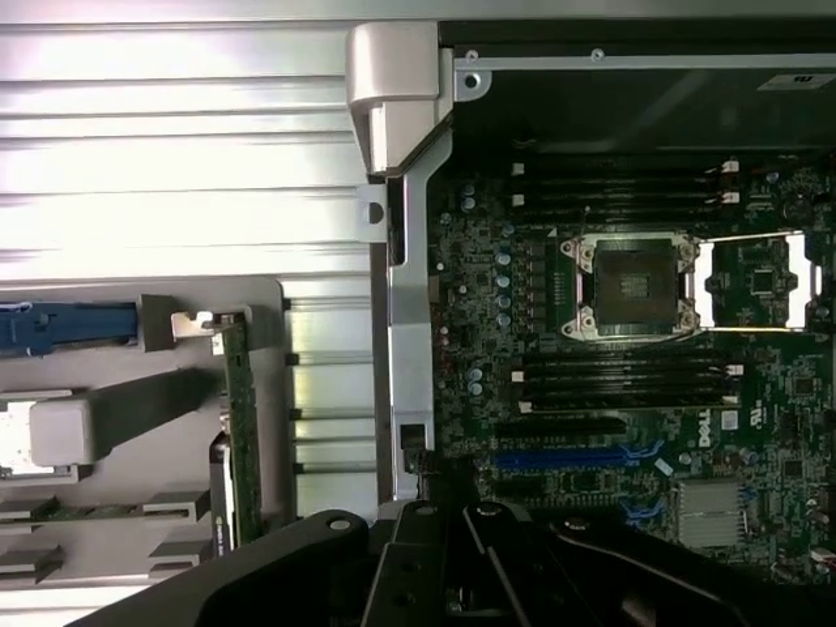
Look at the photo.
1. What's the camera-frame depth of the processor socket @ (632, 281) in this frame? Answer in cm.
Around 35.3 cm.
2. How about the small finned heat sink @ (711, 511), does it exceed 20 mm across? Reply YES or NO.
YES.
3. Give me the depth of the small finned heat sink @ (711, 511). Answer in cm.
Around 35.3 cm.
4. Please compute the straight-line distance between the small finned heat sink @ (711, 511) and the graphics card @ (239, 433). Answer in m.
Around 0.320 m.
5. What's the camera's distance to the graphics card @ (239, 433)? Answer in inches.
Around 11.9 in.
